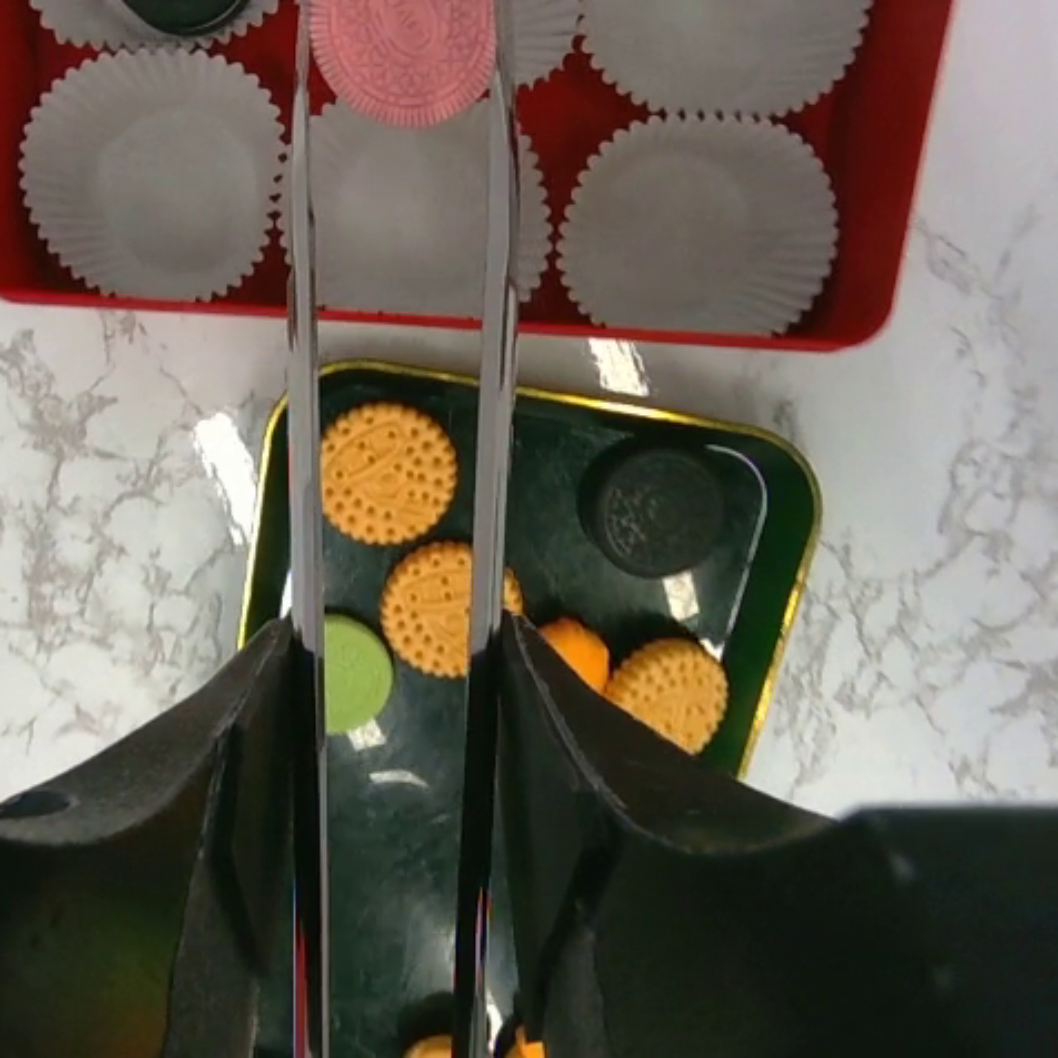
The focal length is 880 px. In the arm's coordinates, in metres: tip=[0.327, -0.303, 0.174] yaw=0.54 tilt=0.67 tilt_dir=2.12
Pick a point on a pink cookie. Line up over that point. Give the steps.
Pink cookie: pixel (405, 56)
Where the gripper would land: (404, 495)
Error right in the image ≈ 0.002 m
Error up in the image ≈ 0.095 m
Image right, in the arm's axes = (cos(yaw), sin(yaw)) = (cos(0.54), sin(0.54)) = (0.858, 0.514)
Image up, in the arm's axes = (-sin(yaw), cos(yaw)) = (-0.514, 0.858)
Move = error right * image right + error up * image up = 0.002 * (0.858, 0.514) + 0.095 * (-0.514, 0.858) = (-0.047, 0.083) m
New position = tip + move = (0.327, -0.303) + (-0.047, 0.083) = (0.280, -0.220) m
Length of the move = sqrt((-0.047)^2 + 0.083^2) = 0.095 m
Lined up to begin with (within 0.02 m)? 0.095 >= 0.02, so no
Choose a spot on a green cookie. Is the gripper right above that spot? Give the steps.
Green cookie: pixel (356, 656)
Where the gripper would land: (404, 495)
Error right in the image ≈ -0.017 m
Error up in the image ≈ -0.058 m
Image right, in the arm's axes = (cos(yaw), sin(yaw)) = (cos(0.54), sin(0.54)) = (0.858, 0.514)
Image up, in the arm's axes = (-sin(yaw), cos(yaw)) = (-0.514, 0.858)
Move = error right * image right + error up * image up = -0.017 * (0.858, 0.514) + (-0.058) * (-0.514, 0.858) = (0.015, -0.059) m
New position = tip + move = (0.327, -0.303) + (0.015, -0.059) = (0.342, -0.362) m
Length of the move = sqrt(0.015^2 + (-0.059)^2) = 0.061 m
Lined up (within 0.02 m)? 0.061 >= 0.02, so no
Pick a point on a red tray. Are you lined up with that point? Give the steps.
Red tray: pixel (1, 58)
Where the gripper would land: (404, 495)
Error right in the image ≈ -0.109 m
Error up in the image ≈ 0.127 m
Image right, in the arm's axes = (cos(yaw), sin(yaw)) = (cos(0.54), sin(0.54)) = (0.858, 0.514)
Image up, in the arm's axes = (-sin(yaw), cos(yaw)) = (-0.514, 0.858)
Move = error right * image right + error up * image up = -0.109 * (0.858, 0.514) + 0.127 * (-0.514, 0.858) = (-0.159, 0.053) m
New position = tip + move = (0.327, -0.303) + (-0.159, 0.053) = (0.168, -0.250) m
Length of the move = sqrt((-0.159)^2 + 0.053^2) = 0.168 m
Lined up (within 0.02 m)? 0.168 >= 0.02, so no
